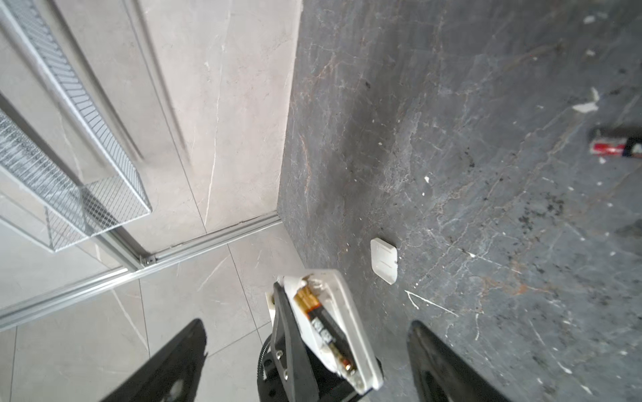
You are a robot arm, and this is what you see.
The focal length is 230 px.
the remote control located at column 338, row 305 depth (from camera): 4.1 in.
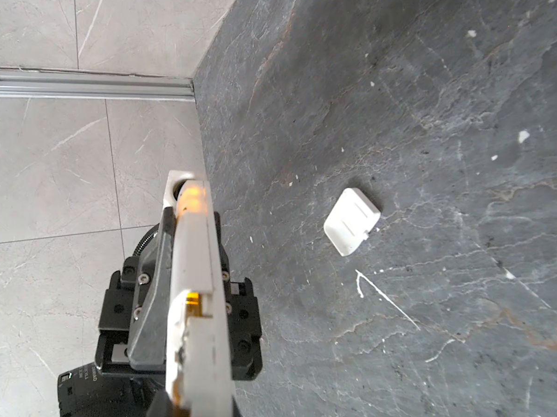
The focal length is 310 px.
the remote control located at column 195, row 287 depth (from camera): 3.5 in.
